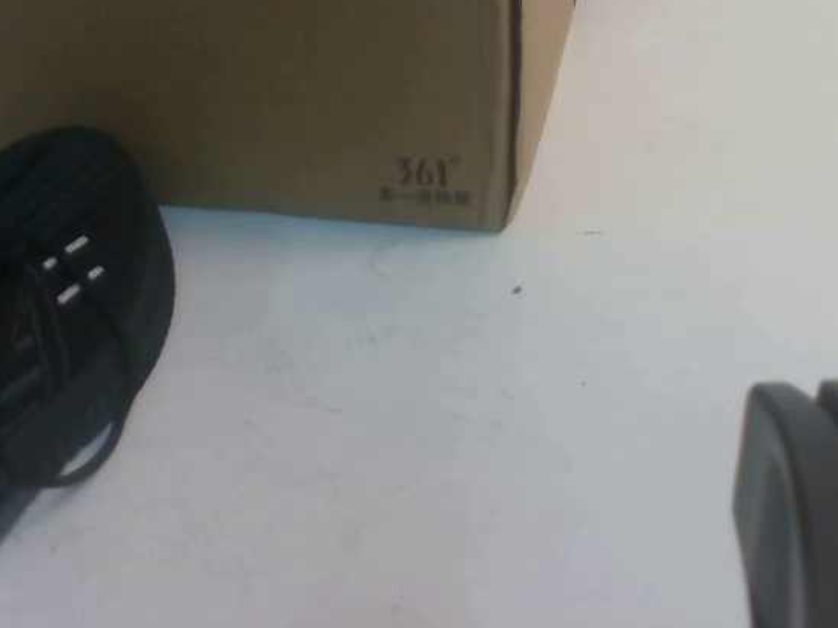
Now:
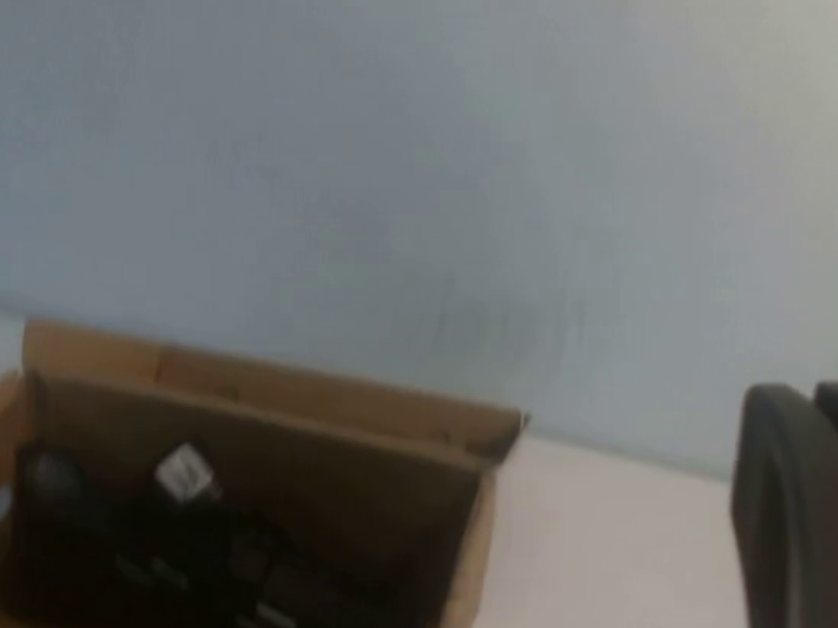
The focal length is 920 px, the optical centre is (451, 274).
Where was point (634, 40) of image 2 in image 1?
out of view
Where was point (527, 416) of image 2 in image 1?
out of view
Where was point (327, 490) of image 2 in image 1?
out of view
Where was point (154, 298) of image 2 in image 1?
out of view
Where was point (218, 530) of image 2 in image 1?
out of view
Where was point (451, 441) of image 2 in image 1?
out of view
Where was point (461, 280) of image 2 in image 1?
out of view
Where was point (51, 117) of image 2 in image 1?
out of view
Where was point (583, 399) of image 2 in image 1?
out of view
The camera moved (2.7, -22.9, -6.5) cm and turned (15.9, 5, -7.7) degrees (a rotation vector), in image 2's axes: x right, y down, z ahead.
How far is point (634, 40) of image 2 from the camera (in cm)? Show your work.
Same point in image 1: out of view, so can't triangulate
Depth ≈ 69.5 cm
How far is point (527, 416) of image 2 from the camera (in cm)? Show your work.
Same point in image 1: out of view, so can't triangulate
Depth ≈ 80.0 cm
